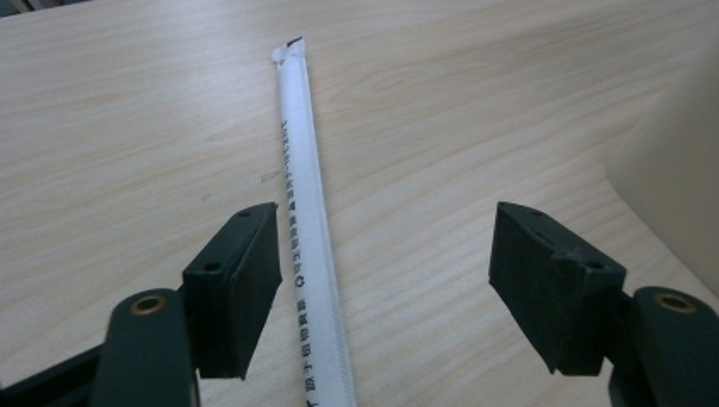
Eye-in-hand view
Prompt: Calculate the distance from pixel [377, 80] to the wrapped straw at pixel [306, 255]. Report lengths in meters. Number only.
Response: 0.128

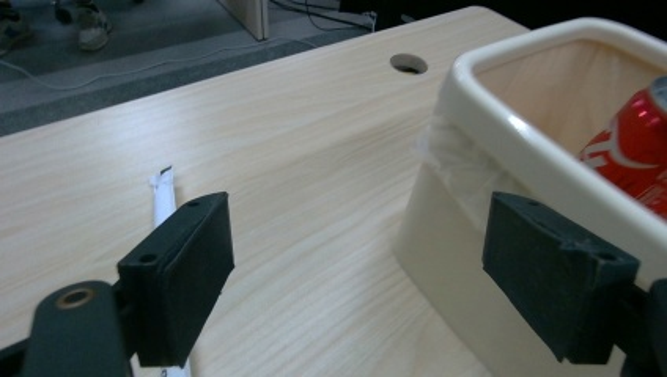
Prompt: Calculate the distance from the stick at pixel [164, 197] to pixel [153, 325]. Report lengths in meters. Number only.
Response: 0.223

